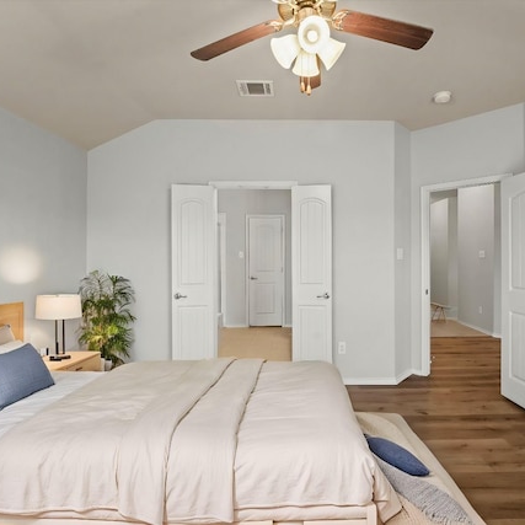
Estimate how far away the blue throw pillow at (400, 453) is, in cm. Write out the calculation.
Endpoints: (364, 436), (429, 474)
True size ≈ 36.6 cm
Size in pixels = √((429 - 364)² + (474 - 436)²) = 75 px
Focal length ≈ 430 px
Distance from the camera = focal length × true size / size in pixels = 430 × 36.6 / 75 = 209.8 cm
